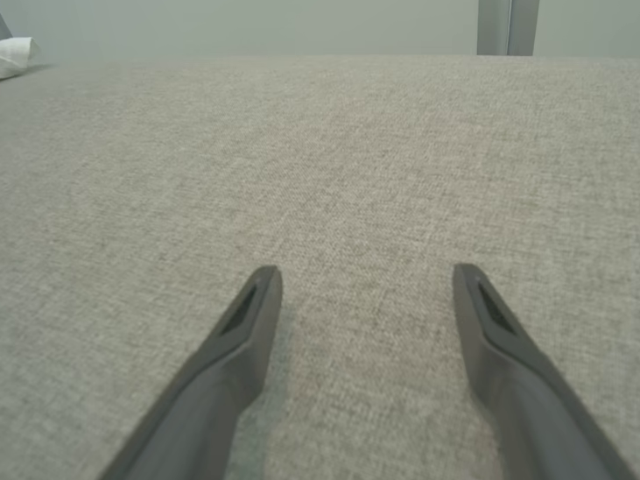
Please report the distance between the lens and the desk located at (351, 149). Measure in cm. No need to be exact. 17
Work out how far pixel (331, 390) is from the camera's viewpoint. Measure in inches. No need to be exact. 4
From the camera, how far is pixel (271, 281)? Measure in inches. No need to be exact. 4
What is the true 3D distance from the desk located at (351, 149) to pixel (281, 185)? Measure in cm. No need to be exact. 3
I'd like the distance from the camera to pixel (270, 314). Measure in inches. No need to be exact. 4
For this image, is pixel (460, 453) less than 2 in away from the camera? No
